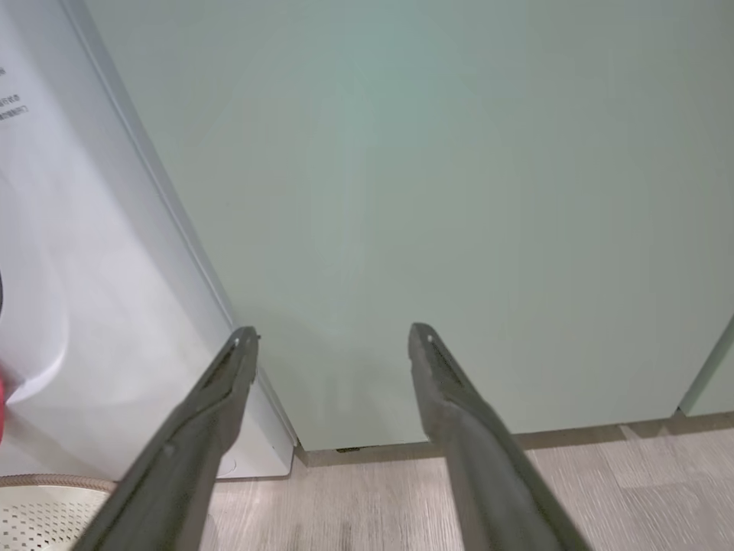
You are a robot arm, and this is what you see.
How far is the spot at [326, 203] located from the pale green cabinet @ [453, 192]?
Answer:
Somewhere around 0.082 m.
How far is the washing machine @ [94, 268] located from the spot at [688, 40]?
Answer:
Somewhere around 0.393 m.
How far is the spot at [299, 132] located from the spot at [566, 468]?
Answer:
Somewhere around 0.501 m.
